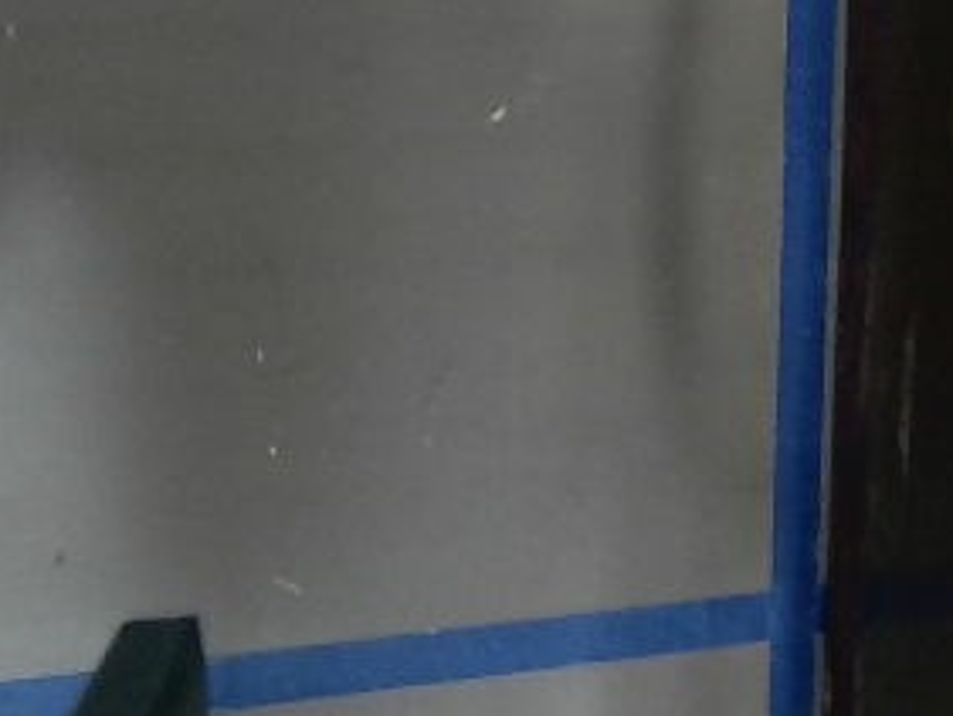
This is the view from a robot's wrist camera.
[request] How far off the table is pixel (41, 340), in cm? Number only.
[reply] 0.0
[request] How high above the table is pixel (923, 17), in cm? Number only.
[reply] 1.5
